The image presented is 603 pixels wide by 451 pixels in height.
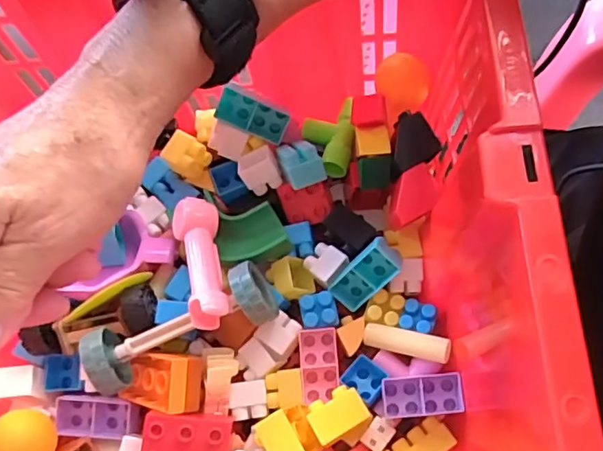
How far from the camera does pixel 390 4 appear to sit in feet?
1.112

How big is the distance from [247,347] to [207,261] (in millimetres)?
61

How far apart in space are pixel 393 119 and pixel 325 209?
75 mm

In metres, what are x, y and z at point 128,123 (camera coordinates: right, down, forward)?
(-0.063, -0.037, 0.217)

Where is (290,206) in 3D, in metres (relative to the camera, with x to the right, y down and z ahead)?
(-0.006, -0.012, 0.377)

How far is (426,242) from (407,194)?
0.041 metres

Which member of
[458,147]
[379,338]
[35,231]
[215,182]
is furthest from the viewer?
[215,182]

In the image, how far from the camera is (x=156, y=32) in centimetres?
21.7

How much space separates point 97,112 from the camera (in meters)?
0.212

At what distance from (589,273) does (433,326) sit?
11.2cm

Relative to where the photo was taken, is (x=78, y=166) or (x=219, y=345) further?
(x=219, y=345)

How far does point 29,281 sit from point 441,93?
0.818ft

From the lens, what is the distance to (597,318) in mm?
335

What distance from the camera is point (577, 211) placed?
432 millimetres

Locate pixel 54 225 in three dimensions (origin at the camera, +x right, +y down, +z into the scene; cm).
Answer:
(-8.7, 0.1, 20.9)

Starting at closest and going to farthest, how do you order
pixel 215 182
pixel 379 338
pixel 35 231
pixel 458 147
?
pixel 35 231, pixel 458 147, pixel 379 338, pixel 215 182

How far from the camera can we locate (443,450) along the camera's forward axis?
313 millimetres

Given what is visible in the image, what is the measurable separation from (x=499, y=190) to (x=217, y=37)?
13.1 cm

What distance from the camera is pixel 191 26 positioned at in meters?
0.221

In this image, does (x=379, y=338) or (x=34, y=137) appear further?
(x=379, y=338)

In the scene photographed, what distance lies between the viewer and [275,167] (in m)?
0.376

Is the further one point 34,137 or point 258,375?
point 258,375

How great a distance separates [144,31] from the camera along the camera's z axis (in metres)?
0.217
